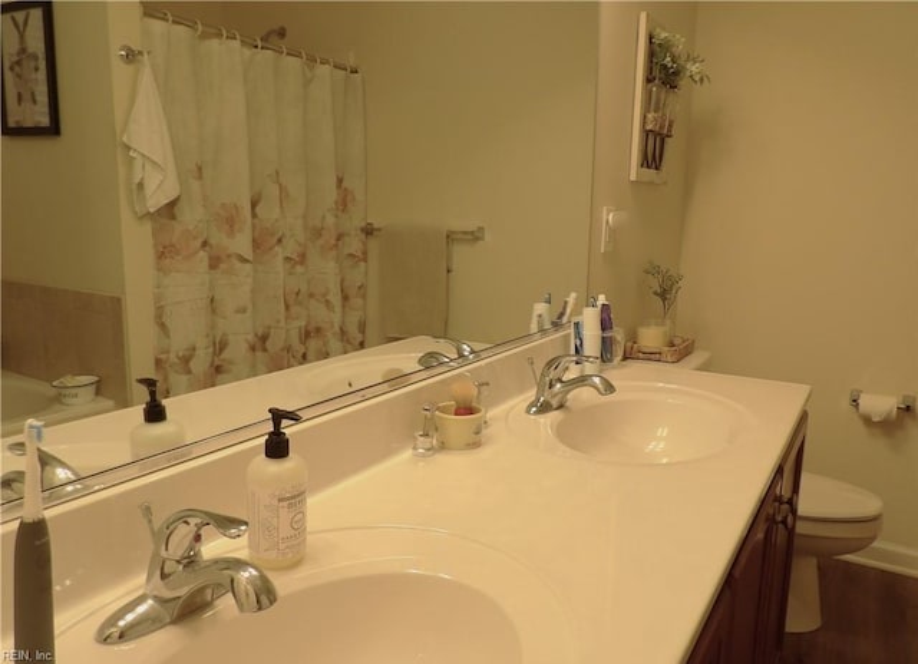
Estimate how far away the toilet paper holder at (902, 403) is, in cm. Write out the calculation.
Edges: (849, 396), (917, 401)
True size parallel to the image plane ≈ 24.0 cm
Size in the image = sqrt((917 - 849)^2 + (401 - 396)^2) = 68 px
Focal length ≈ 690 px
Distance from the camera = focal length * true size / size in the image = 690 * 24.0 / 68 = 243.5 cm
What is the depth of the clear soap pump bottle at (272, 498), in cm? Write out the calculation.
Edges: (276, 407), (276, 570)
True size parallel to the image plane ≈ 18.6 cm
Size in the image = 570 - 407 = 163 px
Distance from the camera = focal length * true size / size in the image = 690 * 18.6 / 163 = 78.7 cm
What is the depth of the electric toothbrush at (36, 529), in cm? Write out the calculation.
Edges: (35, 419), (33, 663)
True size parallel to the image plane ≈ 18.4 cm
Size in the image = sqrt((35 - 33)^2 + (663 - 419)^2) = 244 px
Distance from the camera = focal length * true size / size in the image = 690 * 18.4 / 244 = 52.0 cm
